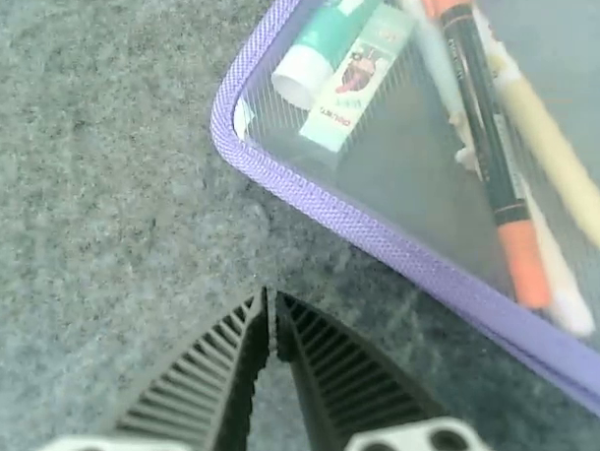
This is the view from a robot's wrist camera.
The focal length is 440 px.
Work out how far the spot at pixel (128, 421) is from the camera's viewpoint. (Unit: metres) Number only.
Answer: 0.081
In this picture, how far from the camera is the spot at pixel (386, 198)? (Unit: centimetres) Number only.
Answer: 15.9
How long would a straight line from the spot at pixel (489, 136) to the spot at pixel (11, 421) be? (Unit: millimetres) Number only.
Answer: 193
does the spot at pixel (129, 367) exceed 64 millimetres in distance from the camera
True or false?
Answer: True
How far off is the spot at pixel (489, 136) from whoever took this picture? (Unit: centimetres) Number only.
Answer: 15.8
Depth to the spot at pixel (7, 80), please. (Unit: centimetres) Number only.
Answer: 18.9
